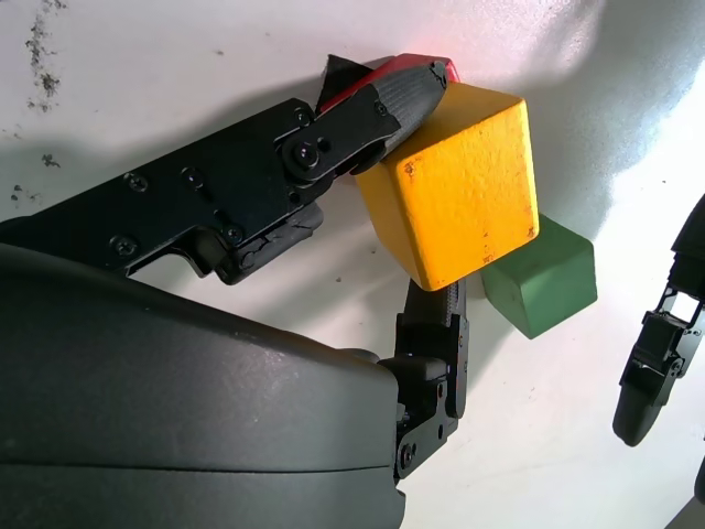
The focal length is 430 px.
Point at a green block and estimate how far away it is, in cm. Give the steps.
Location: (542, 283)
Edges: (504, 316), (586, 240)
Apparent span = sqrt((586 - 504)^2 + (316 - 240)^2) = 112 px
Real span ≈ 6.4 cm
Distance = focal length * real span / apparent span = 430 * 6.4 / 112 = 24.6 cm
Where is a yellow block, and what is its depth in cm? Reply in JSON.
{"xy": [452, 197], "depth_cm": 12.3}
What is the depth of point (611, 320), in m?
0.34
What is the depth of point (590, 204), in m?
0.28
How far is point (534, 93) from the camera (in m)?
0.23
